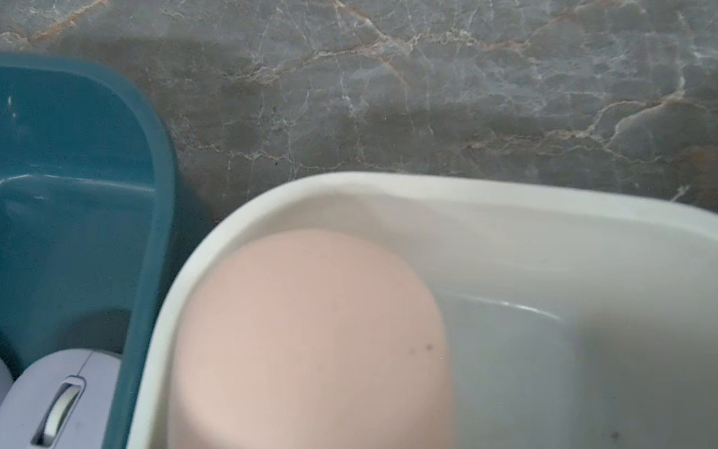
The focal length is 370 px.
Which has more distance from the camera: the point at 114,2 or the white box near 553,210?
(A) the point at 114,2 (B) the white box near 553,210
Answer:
A
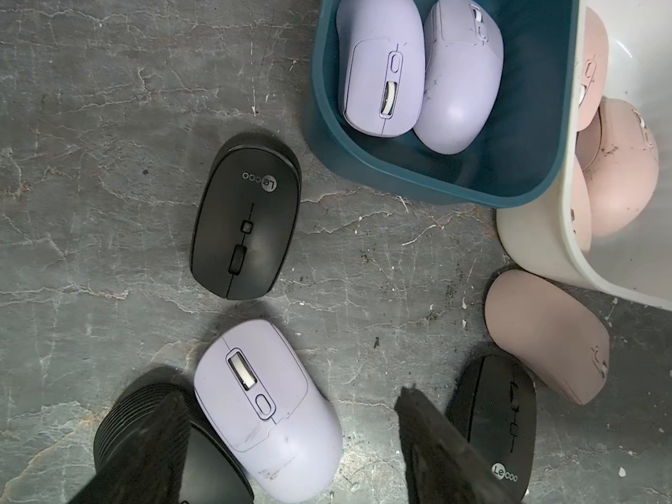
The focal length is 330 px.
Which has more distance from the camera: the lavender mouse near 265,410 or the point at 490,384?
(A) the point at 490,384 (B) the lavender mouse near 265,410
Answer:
A
